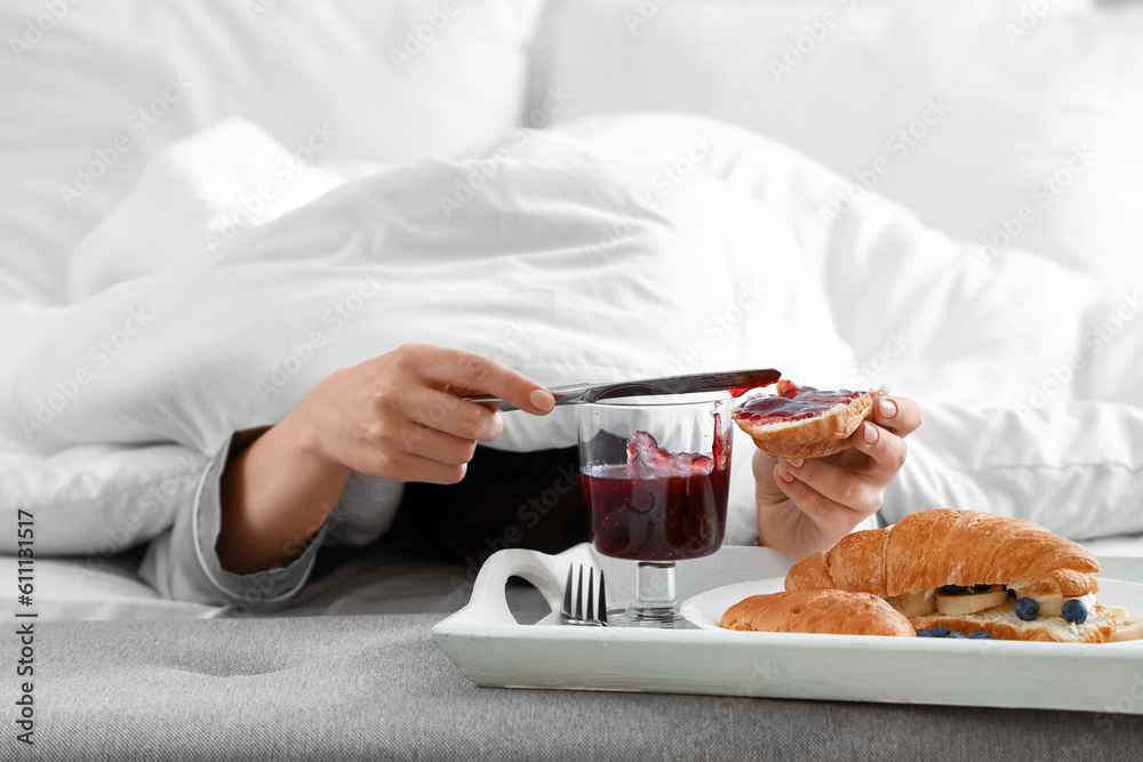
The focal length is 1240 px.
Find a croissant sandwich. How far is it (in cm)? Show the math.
Pixel: (970, 577)
Edges: (796, 563), (1128, 632)
Apparent size = sqrt((1128 - 796)^2 + (632 - 563)^2) = 339 px
Actual size ≈ 17.6 cm
Depth = focal length * actual size / apparent size = 1240 * 17.6 / 339 = 64.4 cm
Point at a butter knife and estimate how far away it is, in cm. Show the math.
Pixel: (654, 386)
Edges: (464, 398), (780, 377)
Apparent size = sqrt((780 - 464)^2 + (398 - 377)^2) = 317 px
Actual size ≈ 17.2 cm
Depth = focal length * actual size / apparent size = 1240 * 17.2 / 317 = 67.3 cm
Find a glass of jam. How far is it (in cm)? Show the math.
Pixel: (656, 491)
Edges: (652, 626), (658, 398)
Apparent size = sqrt((658 - 652)^2 + (626 - 398)^2) = 228 px
Actual size ≈ 12.5 cm
Depth = focal length * actual size / apparent size = 1240 * 12.5 / 228 = 68.0 cm
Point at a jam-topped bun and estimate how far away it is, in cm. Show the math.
Pixel: (804, 419)
Edges: (734, 422), (872, 412)
Apparent size = sqrt((872 - 734)^2 + (422 - 412)^2) = 138 px
Actual size ≈ 7.4 cm
Depth = focal length * actual size / apparent size = 1240 * 7.4 / 138 = 66.5 cm
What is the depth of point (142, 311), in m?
0.954
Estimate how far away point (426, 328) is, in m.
0.861
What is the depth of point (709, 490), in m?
0.686
